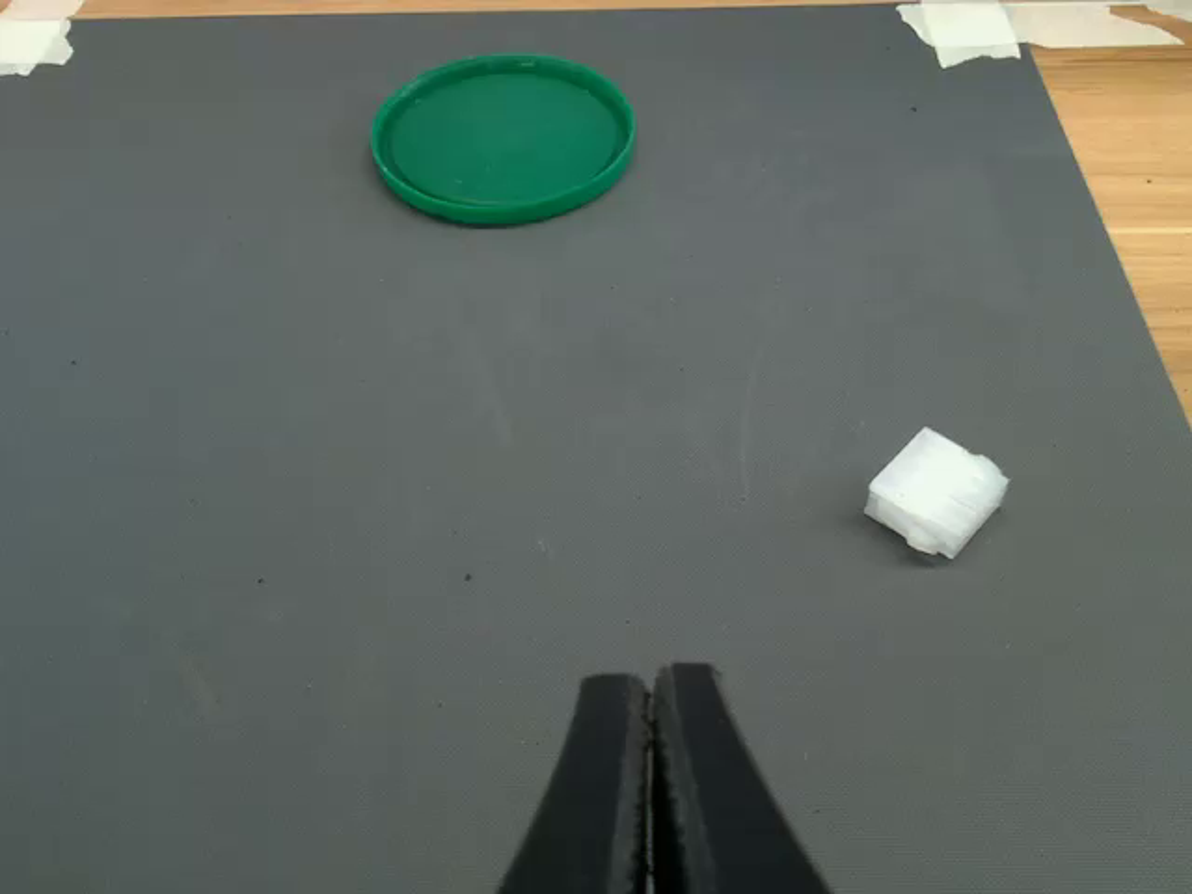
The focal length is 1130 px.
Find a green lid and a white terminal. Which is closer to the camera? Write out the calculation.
Green lid: pixel (503, 138), depth ≈ 38.7 cm
White terminal: pixel (939, 494), depth ≈ 27.4 cm
Compare the depths: 27.4 < 38.7
Closer: white terminal
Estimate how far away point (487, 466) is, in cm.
29.6
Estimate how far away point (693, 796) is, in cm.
9.0
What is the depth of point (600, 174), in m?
0.371
